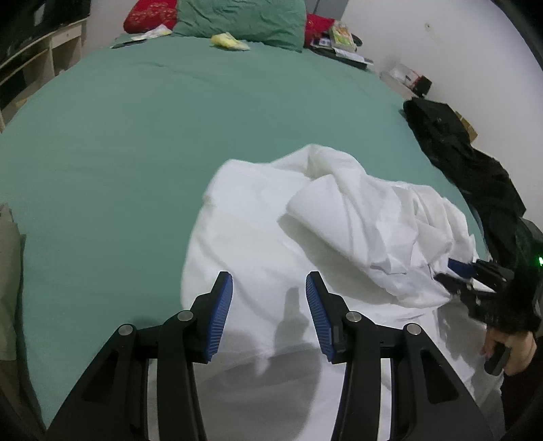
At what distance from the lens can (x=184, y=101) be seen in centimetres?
25.4

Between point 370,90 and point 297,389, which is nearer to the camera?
point 297,389

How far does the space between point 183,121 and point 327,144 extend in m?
0.19

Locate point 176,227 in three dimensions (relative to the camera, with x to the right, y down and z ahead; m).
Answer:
(-0.073, 0.004, 0.154)

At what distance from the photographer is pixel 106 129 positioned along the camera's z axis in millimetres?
193

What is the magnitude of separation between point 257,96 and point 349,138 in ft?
0.54

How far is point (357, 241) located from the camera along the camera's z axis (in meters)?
0.14

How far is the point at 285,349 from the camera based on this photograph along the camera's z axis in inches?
4.82

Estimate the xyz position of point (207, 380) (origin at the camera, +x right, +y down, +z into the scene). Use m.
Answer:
(-0.038, 0.098, 0.100)

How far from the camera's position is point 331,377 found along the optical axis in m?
0.12

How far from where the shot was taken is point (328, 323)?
0.07 meters

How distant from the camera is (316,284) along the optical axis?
0.331 ft

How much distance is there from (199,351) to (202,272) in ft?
0.26

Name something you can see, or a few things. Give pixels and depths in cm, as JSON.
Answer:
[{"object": "white garment", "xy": [281, 237], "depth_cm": 16.3}]

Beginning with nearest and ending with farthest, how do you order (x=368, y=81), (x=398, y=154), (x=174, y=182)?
(x=174, y=182), (x=398, y=154), (x=368, y=81)

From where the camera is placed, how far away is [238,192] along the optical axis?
0.17 metres

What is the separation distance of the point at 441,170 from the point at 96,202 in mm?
643

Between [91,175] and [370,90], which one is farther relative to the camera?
[370,90]
